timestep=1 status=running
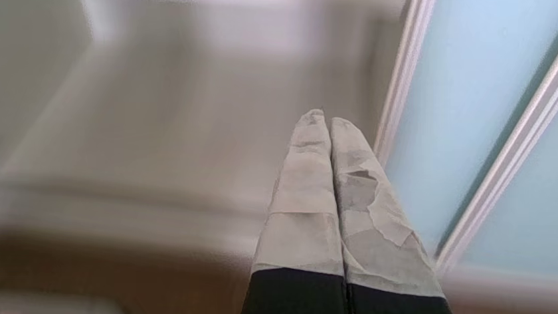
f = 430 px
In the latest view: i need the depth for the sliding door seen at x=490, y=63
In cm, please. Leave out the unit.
46.3
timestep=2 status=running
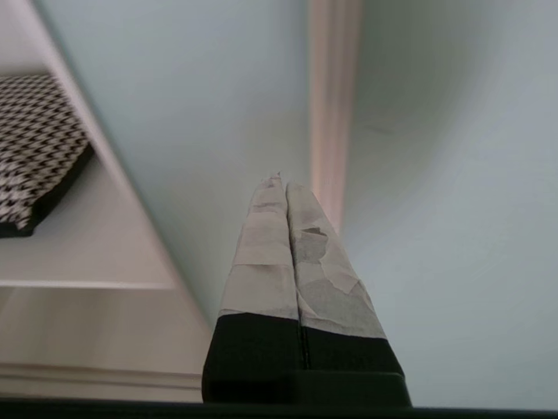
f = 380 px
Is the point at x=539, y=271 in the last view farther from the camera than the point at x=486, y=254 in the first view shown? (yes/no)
no
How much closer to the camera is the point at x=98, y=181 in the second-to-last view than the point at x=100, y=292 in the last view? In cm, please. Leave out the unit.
16.6
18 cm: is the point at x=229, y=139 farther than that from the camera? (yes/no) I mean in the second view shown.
yes
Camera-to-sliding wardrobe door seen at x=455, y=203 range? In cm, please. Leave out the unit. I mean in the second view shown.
26.4
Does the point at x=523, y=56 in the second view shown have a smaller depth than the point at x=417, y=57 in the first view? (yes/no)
yes
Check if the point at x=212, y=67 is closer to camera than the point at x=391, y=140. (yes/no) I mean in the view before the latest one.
no
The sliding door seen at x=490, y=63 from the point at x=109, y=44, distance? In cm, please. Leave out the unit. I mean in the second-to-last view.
99.6
